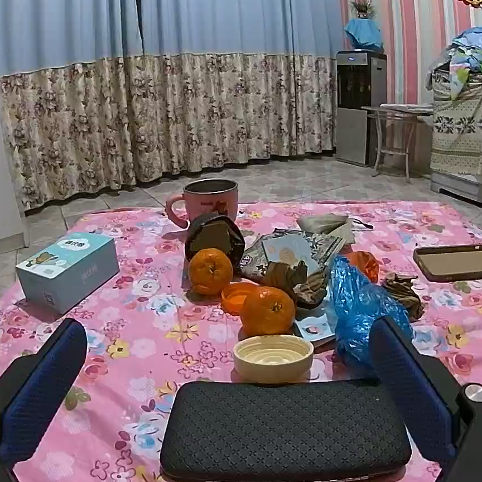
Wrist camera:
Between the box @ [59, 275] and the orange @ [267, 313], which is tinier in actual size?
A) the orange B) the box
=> A
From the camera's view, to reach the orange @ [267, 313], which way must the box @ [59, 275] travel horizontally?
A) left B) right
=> B
